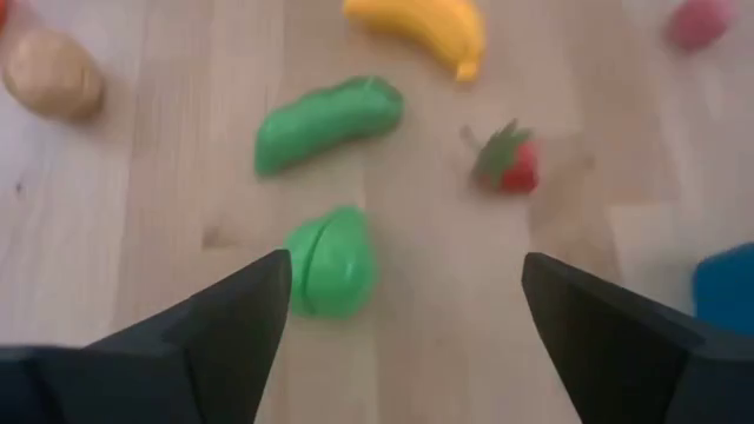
Quick check: the strawberry seen at column 507, row 174 or the banana, which is closer to the claw?
The strawberry — that one's closer.
Ignoring left-right and up-down, how far ahead of the fingers along the tool axis is the green pear-shaped toy seen at column 328, row 243 (mm)?
60mm ahead.
Which way, and how far, should the hand shift sideways to be centered on the green pear-shaped toy seen at column 328, row 243 (mm)?
About 32mm left, I think.
